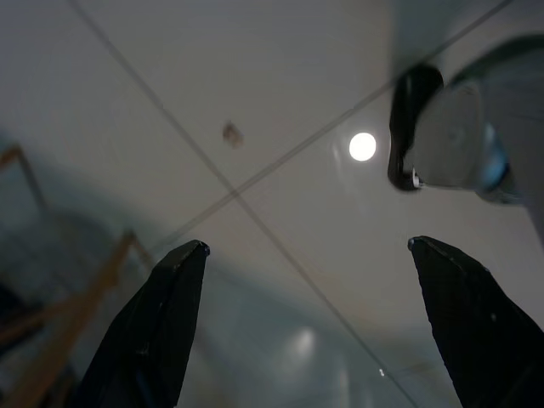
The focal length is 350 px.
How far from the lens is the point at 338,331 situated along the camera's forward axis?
2.866 ft

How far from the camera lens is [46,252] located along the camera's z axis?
0.859 meters

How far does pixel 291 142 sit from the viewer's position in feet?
2.132

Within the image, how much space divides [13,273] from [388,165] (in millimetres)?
967

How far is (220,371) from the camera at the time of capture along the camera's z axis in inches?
37.68

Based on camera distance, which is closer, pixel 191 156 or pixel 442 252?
pixel 442 252

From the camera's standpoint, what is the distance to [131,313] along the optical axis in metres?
0.073

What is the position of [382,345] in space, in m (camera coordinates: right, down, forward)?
(0.265, 0.365, 0.868)

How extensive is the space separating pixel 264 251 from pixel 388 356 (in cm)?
42.9

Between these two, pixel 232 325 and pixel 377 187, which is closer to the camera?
pixel 377 187

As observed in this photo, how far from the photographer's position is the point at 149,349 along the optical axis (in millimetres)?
65

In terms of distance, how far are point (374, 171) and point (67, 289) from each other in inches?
32.26

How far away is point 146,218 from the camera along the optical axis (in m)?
0.786

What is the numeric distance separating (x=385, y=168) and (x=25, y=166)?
78.9 centimetres

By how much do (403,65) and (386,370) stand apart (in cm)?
75.3

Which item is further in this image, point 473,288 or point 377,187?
point 377,187

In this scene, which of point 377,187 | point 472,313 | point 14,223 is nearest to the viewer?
point 472,313

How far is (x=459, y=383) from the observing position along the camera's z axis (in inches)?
3.22

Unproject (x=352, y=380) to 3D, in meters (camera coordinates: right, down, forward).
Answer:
(0.207, 0.490, 0.939)

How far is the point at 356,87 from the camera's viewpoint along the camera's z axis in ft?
1.963

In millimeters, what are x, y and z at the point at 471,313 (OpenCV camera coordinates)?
(43, 25, 76)

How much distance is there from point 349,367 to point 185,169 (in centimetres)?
66.7

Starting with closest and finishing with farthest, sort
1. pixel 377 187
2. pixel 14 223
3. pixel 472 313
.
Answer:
1. pixel 472 313
2. pixel 377 187
3. pixel 14 223
